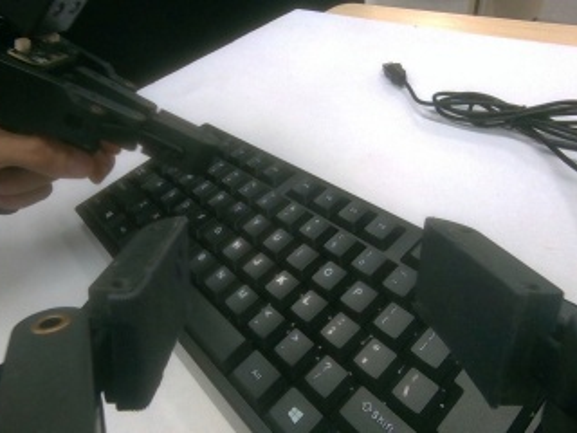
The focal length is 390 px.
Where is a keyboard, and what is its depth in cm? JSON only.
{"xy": [309, 341], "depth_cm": 17.1}
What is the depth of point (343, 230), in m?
0.219
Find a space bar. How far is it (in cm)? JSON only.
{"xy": [213, 332], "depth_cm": 18.7}
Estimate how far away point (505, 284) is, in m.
0.070
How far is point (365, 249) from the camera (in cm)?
20.0
